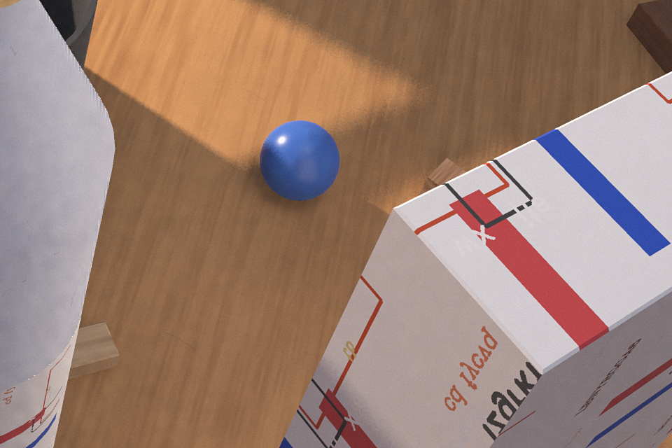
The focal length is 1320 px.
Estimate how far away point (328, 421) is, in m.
0.376
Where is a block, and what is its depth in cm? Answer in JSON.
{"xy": [93, 351], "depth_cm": 60.8}
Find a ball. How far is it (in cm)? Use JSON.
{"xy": [299, 160], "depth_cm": 68.1}
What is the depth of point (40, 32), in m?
0.349
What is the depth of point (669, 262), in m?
0.329
